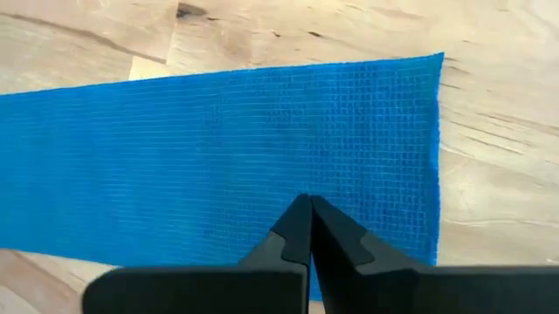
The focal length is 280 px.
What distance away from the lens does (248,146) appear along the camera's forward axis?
0.128 meters

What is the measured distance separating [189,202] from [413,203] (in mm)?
102

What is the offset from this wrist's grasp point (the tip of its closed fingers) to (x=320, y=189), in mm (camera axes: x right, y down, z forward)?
(5, -6, 8)

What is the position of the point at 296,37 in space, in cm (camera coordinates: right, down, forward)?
(0.5, -5.1, 11.9)

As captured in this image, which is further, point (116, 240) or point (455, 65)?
point (116, 240)

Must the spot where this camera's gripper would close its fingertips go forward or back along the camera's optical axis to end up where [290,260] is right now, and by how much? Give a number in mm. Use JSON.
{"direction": "back", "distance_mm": 49}

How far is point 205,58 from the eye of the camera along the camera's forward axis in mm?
134

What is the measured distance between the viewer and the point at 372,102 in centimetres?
10.9

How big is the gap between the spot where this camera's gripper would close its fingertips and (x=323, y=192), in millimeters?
11

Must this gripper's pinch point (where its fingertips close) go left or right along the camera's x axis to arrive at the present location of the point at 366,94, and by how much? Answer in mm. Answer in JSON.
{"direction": "right", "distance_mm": 21}

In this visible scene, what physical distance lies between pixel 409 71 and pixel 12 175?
0.802 ft

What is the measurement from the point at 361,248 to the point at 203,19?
12.3 centimetres

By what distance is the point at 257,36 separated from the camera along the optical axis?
4.92 inches

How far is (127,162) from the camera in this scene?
152mm

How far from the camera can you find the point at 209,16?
0.132 metres

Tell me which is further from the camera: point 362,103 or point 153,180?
point 153,180

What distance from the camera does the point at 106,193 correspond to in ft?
0.519

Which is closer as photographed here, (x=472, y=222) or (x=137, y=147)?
(x=472, y=222)

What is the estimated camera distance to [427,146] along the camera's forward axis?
10.3cm

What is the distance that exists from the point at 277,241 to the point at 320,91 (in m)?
0.069

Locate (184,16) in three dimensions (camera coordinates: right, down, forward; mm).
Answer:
(-48, -69, 137)

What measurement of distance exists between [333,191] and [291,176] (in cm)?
1.9

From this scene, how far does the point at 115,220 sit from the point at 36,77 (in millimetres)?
105

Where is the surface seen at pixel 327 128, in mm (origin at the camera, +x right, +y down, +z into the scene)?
(18, -12, 115)

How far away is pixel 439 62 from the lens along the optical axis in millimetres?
101
